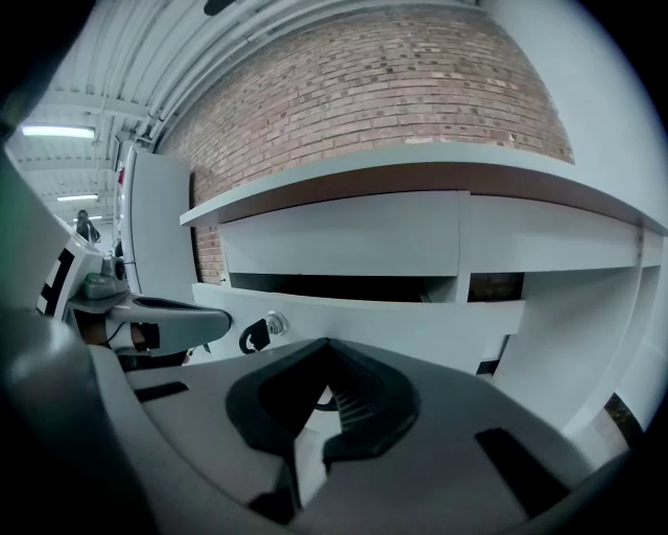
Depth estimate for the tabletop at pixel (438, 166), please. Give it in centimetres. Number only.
7.2
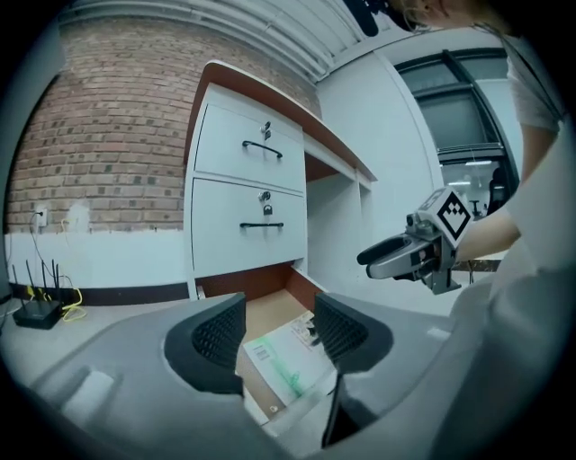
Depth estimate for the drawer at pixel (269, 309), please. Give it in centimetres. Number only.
35.6
